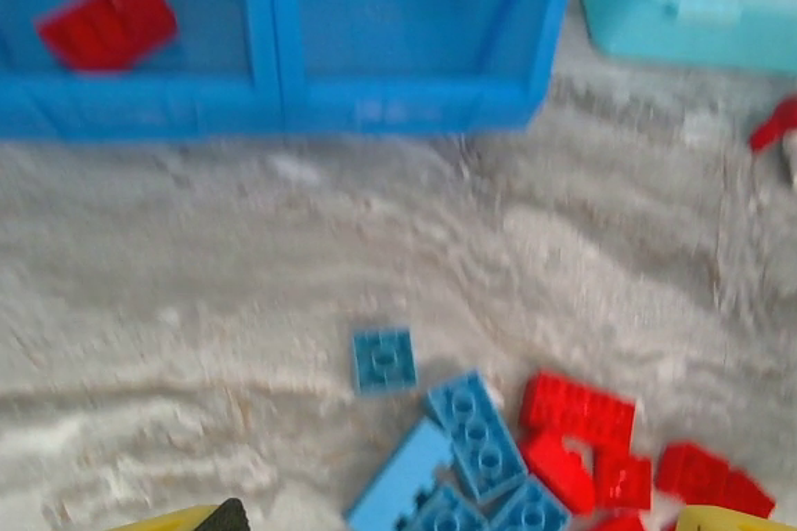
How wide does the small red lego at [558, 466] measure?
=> About 24 millimetres.
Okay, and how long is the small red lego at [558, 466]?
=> About 48 millimetres.
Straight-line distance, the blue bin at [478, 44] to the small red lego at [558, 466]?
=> About 293 millimetres.
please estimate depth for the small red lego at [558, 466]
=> About 287 millimetres.
